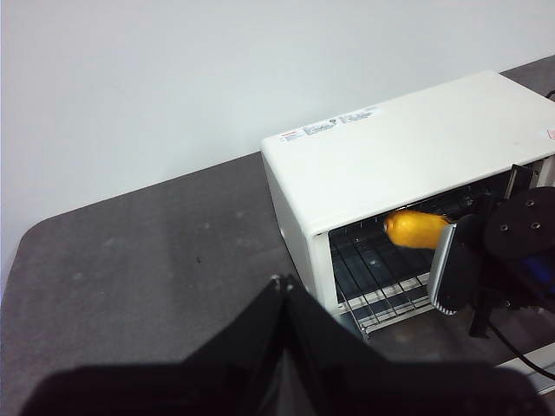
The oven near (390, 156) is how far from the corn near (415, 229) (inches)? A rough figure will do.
4 in.
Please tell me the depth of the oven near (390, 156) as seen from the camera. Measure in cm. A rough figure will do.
45 cm.
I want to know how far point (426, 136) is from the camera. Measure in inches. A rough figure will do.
19 in.
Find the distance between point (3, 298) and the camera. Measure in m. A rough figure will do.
0.69 m.
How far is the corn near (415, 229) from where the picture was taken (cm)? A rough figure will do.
39 cm.
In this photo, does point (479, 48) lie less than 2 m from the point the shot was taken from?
Yes.
